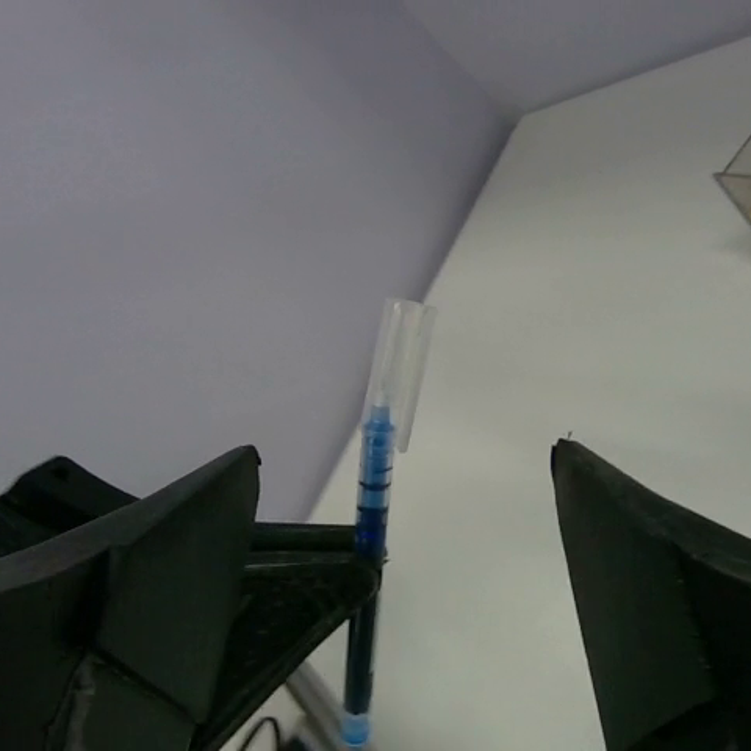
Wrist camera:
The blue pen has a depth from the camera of 7 in.
